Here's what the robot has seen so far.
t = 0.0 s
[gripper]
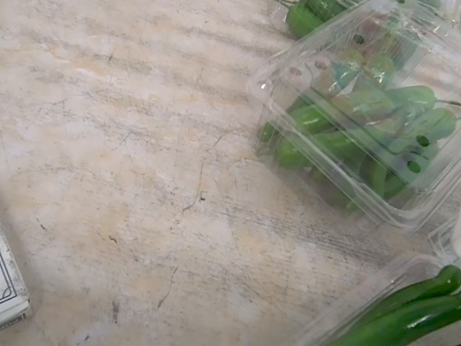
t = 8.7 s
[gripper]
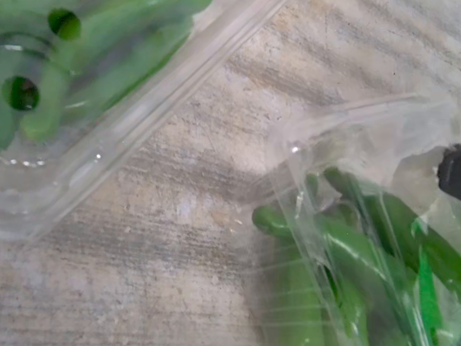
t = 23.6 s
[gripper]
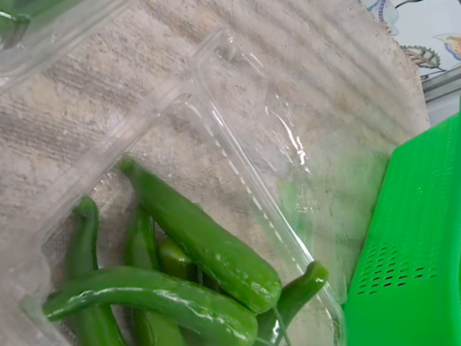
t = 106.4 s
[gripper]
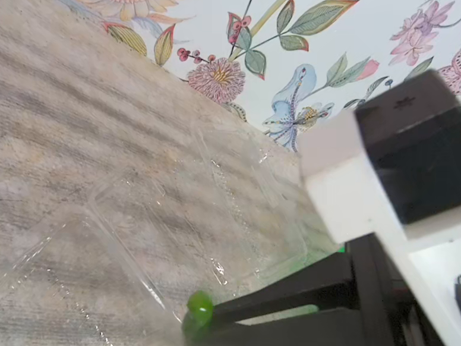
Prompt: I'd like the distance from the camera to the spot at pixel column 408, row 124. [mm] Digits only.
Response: 99

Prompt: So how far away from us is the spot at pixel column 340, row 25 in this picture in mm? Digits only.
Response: 570

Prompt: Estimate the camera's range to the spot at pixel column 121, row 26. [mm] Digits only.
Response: 483

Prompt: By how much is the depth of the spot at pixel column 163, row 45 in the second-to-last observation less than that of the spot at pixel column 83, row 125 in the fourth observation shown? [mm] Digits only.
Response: 102

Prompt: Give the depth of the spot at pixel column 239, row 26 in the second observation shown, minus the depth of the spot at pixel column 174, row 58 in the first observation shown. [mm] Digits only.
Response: -100

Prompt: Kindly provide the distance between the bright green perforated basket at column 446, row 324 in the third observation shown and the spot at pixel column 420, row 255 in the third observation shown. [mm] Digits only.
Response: 68

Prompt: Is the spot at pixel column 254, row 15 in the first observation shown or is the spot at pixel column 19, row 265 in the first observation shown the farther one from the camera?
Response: spot at pixel column 254, row 15 in the first observation shown

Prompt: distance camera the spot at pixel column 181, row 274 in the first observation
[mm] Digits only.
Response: 234

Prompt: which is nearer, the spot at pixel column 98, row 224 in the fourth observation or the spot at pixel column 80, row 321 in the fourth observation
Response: spot at pixel column 80, row 321 in the fourth observation

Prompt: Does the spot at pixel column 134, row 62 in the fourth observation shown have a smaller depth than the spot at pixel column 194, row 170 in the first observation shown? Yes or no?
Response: no

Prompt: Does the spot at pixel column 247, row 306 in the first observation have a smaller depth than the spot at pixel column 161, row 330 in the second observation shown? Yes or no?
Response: no

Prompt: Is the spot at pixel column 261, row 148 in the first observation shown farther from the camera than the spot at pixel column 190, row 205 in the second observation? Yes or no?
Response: yes

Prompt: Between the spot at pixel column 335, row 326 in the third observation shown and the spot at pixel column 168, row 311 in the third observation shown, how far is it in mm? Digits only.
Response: 227

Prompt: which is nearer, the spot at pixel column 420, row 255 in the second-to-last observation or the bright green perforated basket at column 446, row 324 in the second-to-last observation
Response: bright green perforated basket at column 446, row 324 in the second-to-last observation

